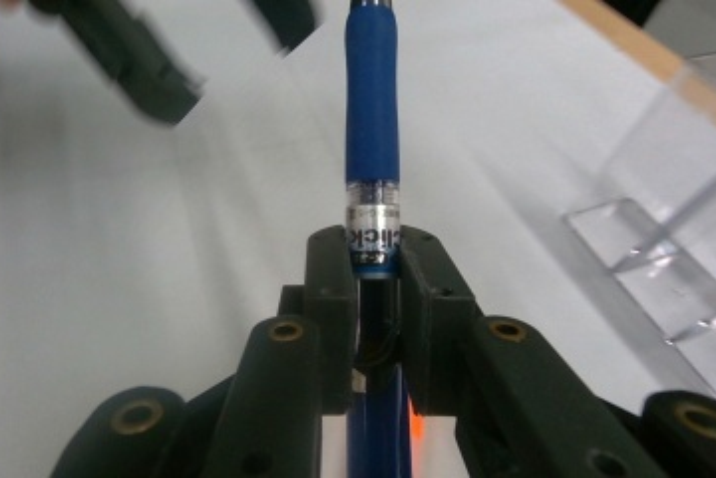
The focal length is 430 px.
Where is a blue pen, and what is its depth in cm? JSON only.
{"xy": [372, 130], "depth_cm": 8.8}
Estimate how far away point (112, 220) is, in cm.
22.4
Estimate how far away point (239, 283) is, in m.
0.210
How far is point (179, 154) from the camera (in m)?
0.256
